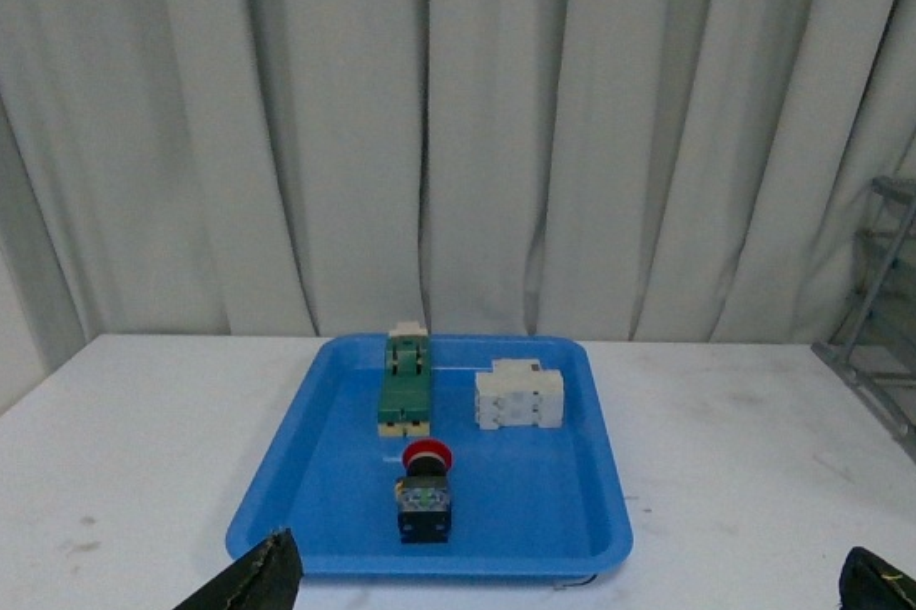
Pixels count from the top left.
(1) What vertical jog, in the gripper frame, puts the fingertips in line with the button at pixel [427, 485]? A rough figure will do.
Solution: 8 inches down
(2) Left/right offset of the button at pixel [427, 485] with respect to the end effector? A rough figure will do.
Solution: 2 inches left
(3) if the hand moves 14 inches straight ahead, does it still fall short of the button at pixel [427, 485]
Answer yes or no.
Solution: no
